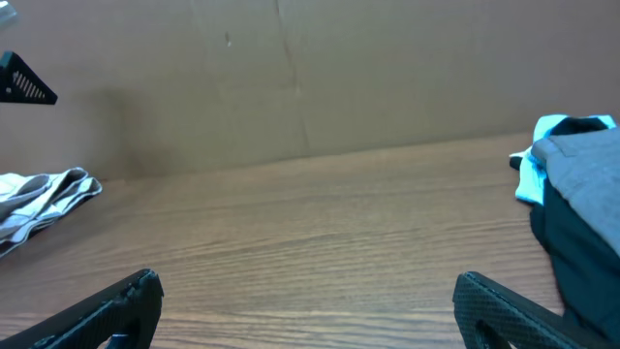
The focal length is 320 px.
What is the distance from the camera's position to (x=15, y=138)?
0.707m

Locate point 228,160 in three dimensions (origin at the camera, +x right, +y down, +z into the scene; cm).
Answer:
(-17.0, -2.7, 67.6)

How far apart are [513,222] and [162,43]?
0.620 metres

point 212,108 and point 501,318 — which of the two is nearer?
point 501,318

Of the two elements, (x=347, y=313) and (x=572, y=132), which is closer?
(x=347, y=313)

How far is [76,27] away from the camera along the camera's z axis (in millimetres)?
569

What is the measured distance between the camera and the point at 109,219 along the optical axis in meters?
0.565

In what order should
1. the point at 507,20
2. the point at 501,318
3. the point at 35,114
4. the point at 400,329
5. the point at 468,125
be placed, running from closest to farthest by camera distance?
the point at 501,318, the point at 400,329, the point at 507,20, the point at 468,125, the point at 35,114

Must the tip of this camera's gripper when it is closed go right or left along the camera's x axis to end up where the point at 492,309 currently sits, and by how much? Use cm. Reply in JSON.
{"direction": "right", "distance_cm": 4.6}

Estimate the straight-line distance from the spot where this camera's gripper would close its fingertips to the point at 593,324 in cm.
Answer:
26.4

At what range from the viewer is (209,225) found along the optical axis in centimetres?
48.6

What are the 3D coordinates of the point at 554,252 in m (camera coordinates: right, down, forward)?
(0.237, 0.076, 0.298)

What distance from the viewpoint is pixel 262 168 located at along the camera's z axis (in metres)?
0.644

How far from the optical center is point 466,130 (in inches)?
23.32

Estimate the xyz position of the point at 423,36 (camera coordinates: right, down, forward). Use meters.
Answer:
(0.196, -0.230, 0.526)

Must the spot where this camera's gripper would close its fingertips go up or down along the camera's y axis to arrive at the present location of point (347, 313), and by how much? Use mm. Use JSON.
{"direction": "down", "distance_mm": 99}

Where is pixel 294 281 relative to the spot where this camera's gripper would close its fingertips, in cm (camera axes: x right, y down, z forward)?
(-1.3, 8.5, 25.4)

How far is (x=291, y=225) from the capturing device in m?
0.446

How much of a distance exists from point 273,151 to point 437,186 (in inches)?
13.01

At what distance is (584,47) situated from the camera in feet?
1.674

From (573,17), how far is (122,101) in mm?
814

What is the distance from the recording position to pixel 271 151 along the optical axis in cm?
65.6

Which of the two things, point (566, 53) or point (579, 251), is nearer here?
point (579, 251)

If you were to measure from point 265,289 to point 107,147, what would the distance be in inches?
22.13

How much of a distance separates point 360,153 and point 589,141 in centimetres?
33.9

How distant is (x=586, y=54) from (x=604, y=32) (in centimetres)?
3.6

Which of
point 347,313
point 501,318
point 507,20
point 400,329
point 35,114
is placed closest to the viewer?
point 501,318
